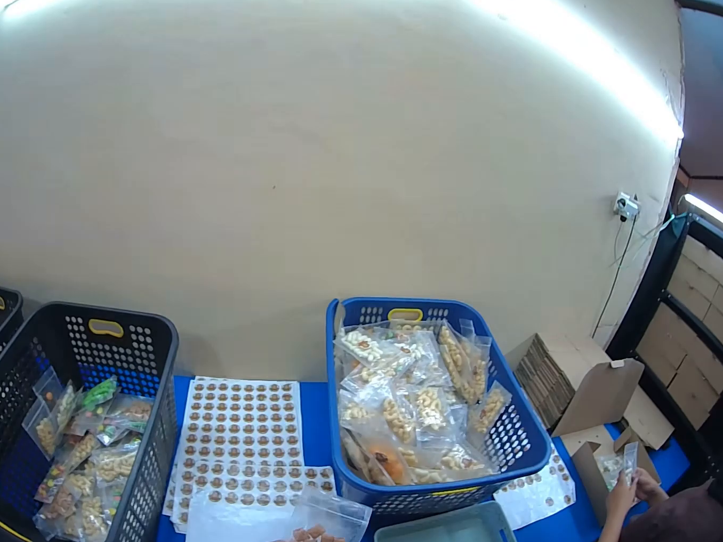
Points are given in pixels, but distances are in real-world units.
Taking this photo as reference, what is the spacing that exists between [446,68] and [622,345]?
1.61 metres

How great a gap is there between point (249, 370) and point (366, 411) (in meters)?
0.46

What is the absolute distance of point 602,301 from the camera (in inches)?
44.25

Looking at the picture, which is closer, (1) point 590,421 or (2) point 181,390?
(2) point 181,390

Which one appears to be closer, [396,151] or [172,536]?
[172,536]

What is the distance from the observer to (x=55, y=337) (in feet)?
3.23

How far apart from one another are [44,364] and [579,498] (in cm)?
158.0

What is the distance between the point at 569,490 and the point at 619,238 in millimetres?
900

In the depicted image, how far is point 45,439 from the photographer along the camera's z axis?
15.90 inches

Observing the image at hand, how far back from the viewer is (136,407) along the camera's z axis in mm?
609

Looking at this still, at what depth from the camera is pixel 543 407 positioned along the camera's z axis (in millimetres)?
995

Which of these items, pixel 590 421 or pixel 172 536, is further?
pixel 590 421

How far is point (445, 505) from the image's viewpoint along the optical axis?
528 mm

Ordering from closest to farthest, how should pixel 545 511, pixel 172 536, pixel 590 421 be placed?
1. pixel 172 536
2. pixel 545 511
3. pixel 590 421

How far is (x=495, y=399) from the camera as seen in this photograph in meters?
0.70

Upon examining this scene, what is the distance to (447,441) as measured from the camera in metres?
0.64

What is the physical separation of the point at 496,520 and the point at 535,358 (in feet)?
2.27

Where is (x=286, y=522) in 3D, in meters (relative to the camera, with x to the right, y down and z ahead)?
(-0.153, 0.564, 0.559)

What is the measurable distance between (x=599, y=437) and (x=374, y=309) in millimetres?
1068

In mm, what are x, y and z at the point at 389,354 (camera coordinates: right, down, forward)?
(68, 194, 746)

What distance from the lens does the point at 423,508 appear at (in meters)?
0.53

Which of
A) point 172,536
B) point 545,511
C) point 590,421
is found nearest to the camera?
point 172,536

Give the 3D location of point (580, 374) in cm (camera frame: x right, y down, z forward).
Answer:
(78.4, 34.1, 91.8)
